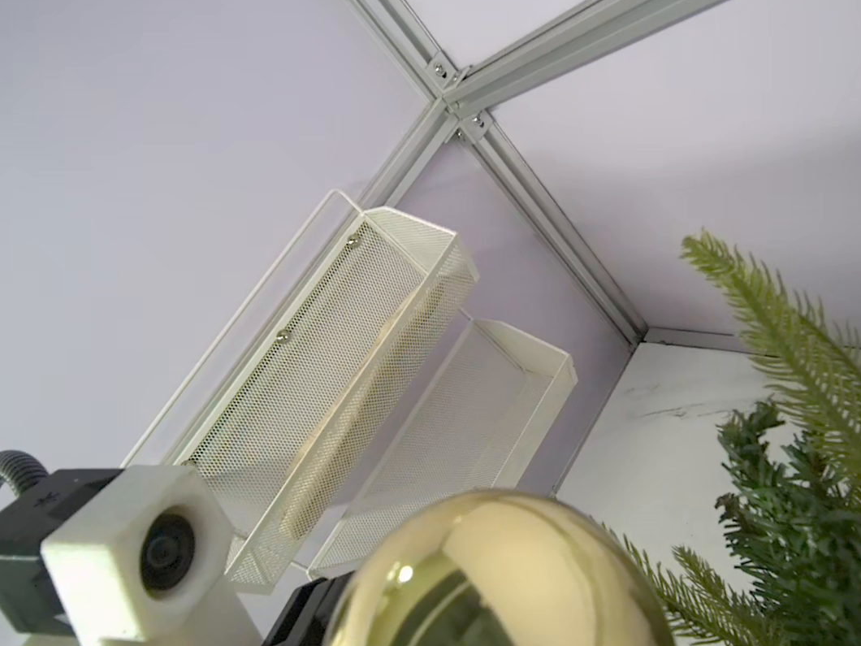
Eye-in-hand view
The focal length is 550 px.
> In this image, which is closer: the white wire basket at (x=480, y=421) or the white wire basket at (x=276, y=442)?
white wire basket at (x=276, y=442)
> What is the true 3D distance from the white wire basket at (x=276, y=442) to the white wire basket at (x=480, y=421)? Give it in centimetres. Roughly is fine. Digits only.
23
